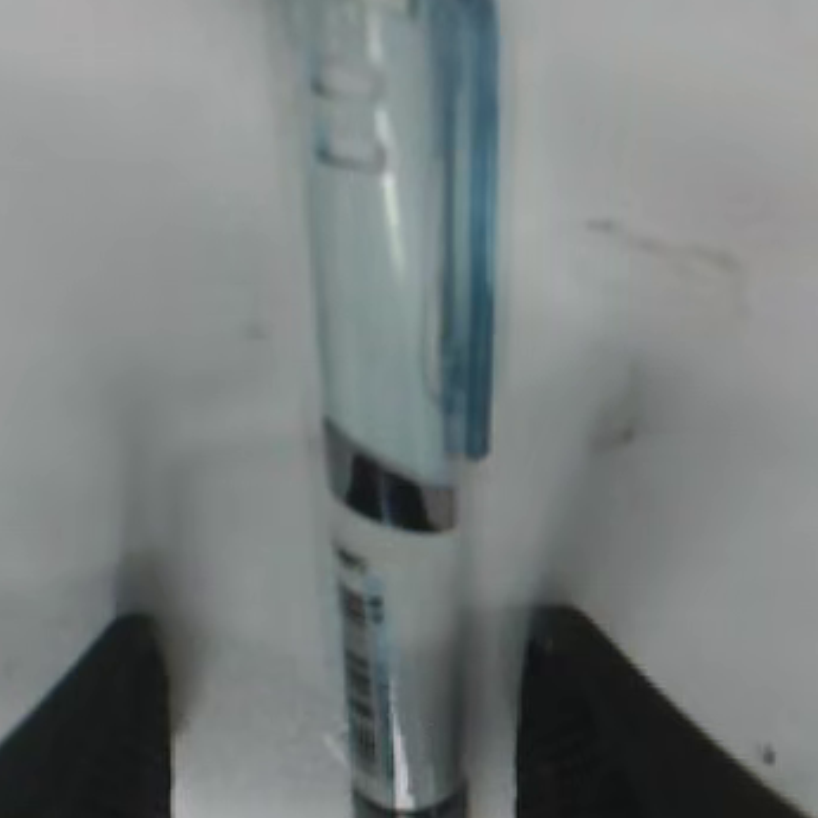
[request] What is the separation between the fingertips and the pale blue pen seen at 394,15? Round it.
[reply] roughly 7 centimeters
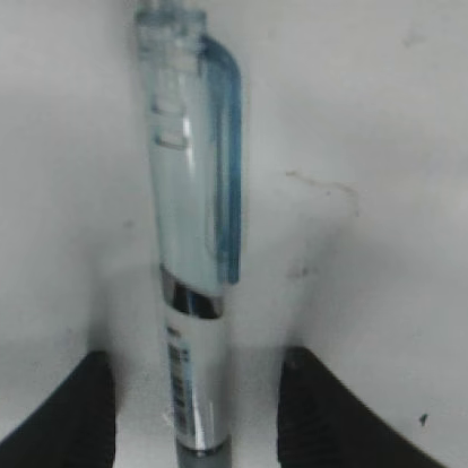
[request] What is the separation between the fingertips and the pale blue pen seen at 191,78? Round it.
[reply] roughly 6 centimeters
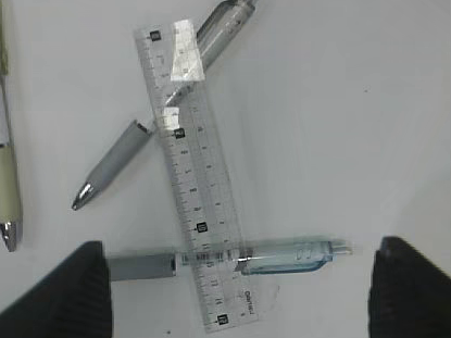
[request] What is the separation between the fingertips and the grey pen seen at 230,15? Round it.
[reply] roughly 17 centimeters
